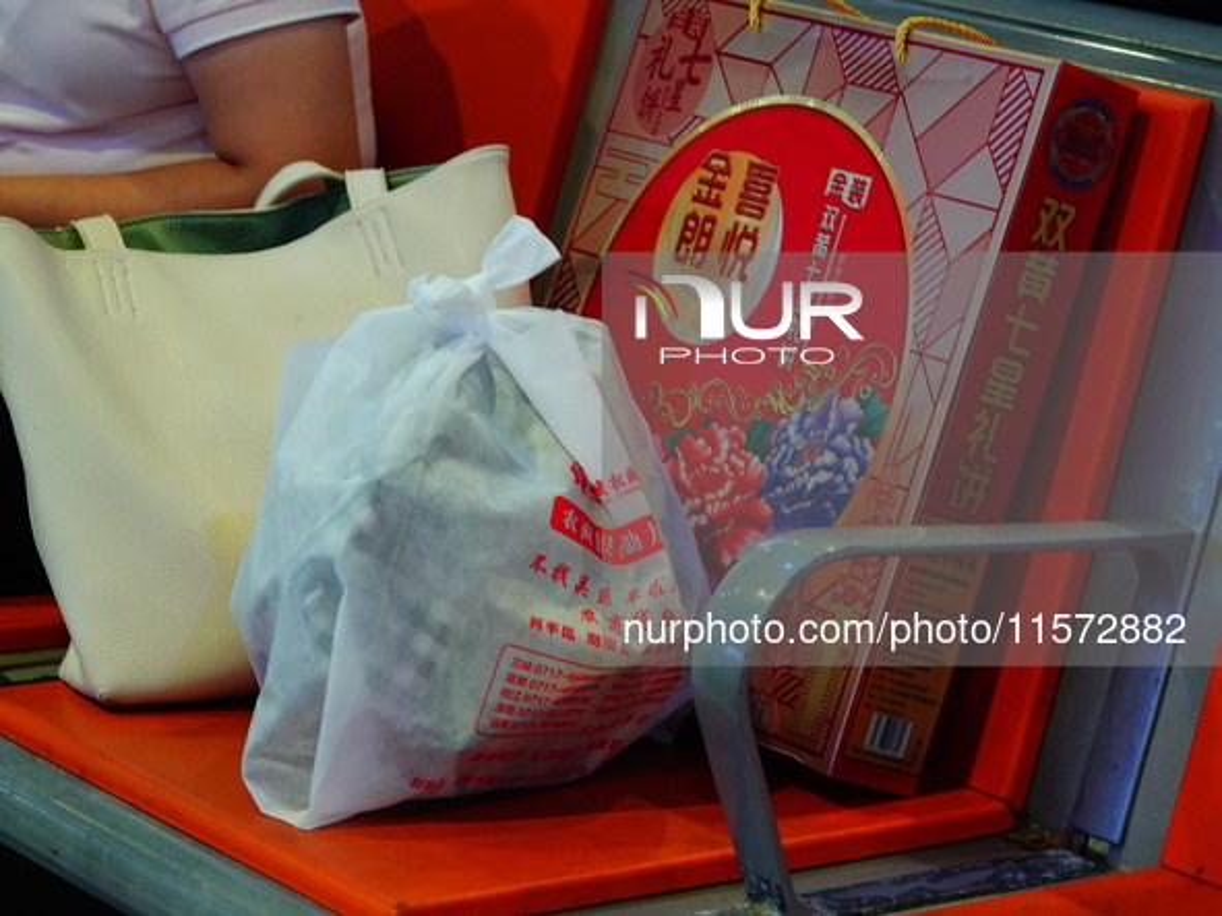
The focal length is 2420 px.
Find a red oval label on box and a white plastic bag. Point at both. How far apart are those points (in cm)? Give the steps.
Red oval label on box: pixel (764, 317), depth ~ 159.1 cm
White plastic bag: pixel (455, 557), depth ~ 136.3 cm
Gap in the image plane ~ 23.9 cm
Depth gap = 159.1 - 136.3 = 22.8 cm
Straight-line distance = sqrt(gap in the image plane**2 + depth gap**2) = sqrt(23.9**2 + 22.8**2) = 33.0 cm
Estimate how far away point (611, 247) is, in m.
1.70
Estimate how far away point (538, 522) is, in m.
1.38
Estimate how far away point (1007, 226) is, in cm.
148.4
